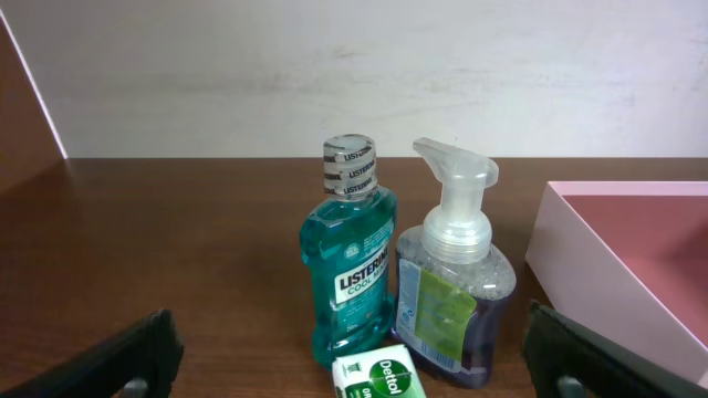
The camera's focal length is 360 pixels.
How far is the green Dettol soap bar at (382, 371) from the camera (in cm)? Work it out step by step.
Actual span ~ 5.6 cm
Edge pixels: (332, 371), (415, 371)
Span in pixels = 415 - 332 = 83 px
Distance from the camera = focal length * actual span / span in pixels = 360 * 5.6 / 83 = 24.3 cm
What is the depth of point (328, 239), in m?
0.210
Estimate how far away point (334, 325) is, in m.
0.249
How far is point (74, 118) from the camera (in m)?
0.618
